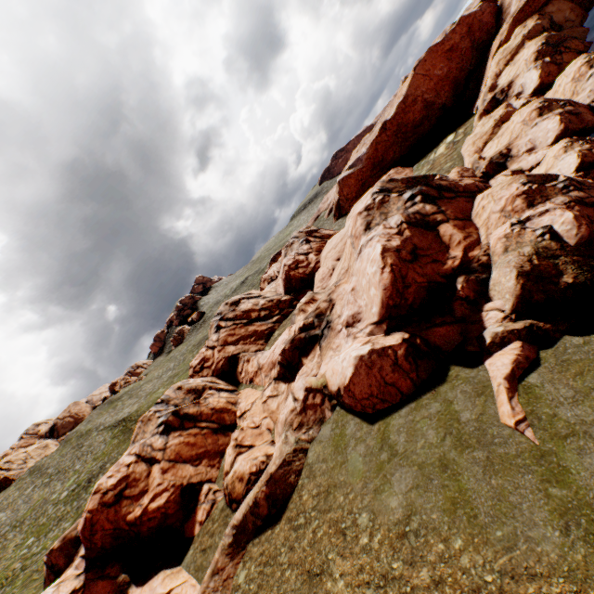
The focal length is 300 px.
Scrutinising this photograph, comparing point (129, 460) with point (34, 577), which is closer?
point (129, 460)

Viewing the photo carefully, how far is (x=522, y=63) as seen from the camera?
94.4 feet

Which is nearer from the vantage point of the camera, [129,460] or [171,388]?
[129,460]

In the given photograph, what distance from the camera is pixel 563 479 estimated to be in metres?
8.69

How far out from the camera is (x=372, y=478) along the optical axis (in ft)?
43.4

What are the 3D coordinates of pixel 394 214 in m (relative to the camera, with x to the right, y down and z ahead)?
(6.88, -5.77, 20.86)

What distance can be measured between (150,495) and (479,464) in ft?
71.7

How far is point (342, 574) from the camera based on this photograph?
11.4 metres

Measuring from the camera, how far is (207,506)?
67.6 feet

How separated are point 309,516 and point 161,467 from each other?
46.1 ft

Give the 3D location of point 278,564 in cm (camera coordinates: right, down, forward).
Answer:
(-84, 1236, 1371)

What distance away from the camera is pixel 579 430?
9195mm

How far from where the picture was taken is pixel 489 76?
32969 mm

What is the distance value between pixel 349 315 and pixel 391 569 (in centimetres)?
1383

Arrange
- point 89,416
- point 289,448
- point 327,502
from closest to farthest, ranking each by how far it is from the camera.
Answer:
1. point 327,502
2. point 289,448
3. point 89,416

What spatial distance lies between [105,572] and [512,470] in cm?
2489

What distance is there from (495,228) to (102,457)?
58.5m

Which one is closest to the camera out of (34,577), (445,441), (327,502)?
(445,441)

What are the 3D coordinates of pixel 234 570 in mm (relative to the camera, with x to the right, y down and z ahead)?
(-3222, 14056, 15273)

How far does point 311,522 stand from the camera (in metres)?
14.0

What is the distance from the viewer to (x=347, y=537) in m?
12.2

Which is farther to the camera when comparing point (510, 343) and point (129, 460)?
point (129, 460)

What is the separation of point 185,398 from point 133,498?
9.28 m
